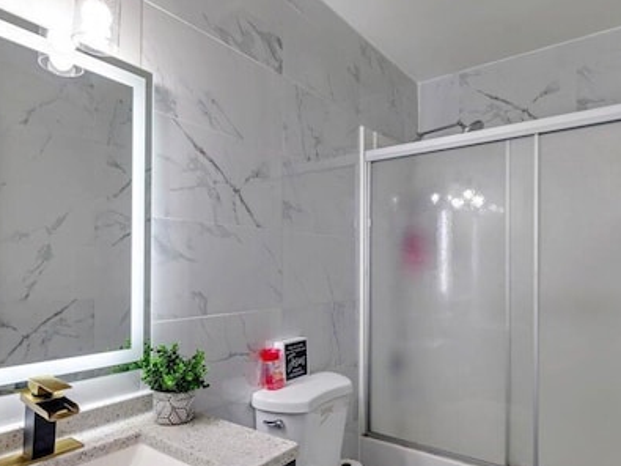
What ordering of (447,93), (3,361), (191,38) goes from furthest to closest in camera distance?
(447,93), (191,38), (3,361)

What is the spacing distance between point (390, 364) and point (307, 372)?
1.84 feet

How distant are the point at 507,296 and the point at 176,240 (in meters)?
1.32

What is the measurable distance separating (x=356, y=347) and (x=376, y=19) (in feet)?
5.05

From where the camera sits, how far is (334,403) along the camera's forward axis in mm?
1553

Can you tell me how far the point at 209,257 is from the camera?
136 centimetres

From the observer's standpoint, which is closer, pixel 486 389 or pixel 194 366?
pixel 194 366

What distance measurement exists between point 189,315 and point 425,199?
124 cm

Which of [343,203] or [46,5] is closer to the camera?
[46,5]

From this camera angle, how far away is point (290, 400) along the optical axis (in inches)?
55.2

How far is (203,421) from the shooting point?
3.69 ft

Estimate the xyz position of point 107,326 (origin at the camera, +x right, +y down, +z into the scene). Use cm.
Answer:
(-52, 24, 111)

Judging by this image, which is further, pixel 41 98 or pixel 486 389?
pixel 486 389

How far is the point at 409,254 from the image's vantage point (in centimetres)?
207

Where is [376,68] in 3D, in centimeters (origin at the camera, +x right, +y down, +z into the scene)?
(34, -84, 237)

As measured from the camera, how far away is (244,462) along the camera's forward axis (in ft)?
2.85

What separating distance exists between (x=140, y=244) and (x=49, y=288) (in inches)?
9.8

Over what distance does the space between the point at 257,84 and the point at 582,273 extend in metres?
1.39

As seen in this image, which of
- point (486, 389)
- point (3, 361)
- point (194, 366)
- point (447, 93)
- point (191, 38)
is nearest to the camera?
point (3, 361)

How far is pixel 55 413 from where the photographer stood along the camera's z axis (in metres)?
0.84

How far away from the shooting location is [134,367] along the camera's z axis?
1135mm

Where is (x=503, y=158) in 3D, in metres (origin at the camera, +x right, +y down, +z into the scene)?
(0.80, -0.30, 1.84)

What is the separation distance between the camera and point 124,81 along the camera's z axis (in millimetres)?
1191
